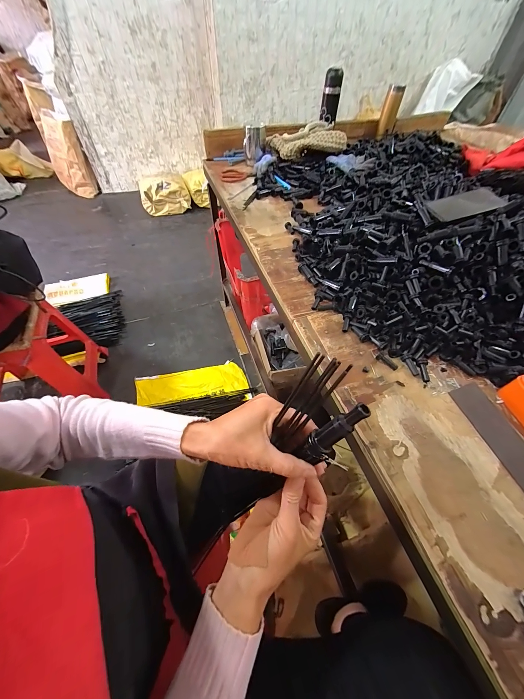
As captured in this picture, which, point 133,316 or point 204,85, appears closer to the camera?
point 133,316

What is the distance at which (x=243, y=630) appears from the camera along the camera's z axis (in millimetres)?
233

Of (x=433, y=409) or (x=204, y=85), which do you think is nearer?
(x=433, y=409)

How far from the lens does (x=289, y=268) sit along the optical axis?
60.1cm

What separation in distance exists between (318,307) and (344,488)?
29.84 inches

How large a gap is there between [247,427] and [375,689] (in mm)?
298

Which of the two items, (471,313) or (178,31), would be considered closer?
(471,313)

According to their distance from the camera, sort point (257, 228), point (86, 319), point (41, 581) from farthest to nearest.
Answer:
point (86, 319) → point (257, 228) → point (41, 581)

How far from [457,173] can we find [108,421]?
1.07 metres

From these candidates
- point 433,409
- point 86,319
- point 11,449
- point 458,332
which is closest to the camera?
point 11,449

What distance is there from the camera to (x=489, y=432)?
14.36 inches

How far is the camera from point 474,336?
1.445 feet

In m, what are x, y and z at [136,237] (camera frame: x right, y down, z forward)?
(-0.972, -0.862, 1.999)

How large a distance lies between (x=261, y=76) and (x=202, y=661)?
9.096ft

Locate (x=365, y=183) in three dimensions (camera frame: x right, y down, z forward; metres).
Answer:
(0.304, -0.490, 0.762)

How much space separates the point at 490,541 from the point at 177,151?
2964 millimetres

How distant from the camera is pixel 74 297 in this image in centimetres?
153.9

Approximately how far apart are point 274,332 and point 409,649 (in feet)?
3.24

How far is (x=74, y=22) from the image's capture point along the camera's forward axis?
164.5cm

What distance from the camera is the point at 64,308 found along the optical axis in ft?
4.66

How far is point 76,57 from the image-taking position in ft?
5.42

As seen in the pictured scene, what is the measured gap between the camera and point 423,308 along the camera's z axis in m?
0.47

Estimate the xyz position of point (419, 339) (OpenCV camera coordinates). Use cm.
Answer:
(27.6, -1.7, 45.3)
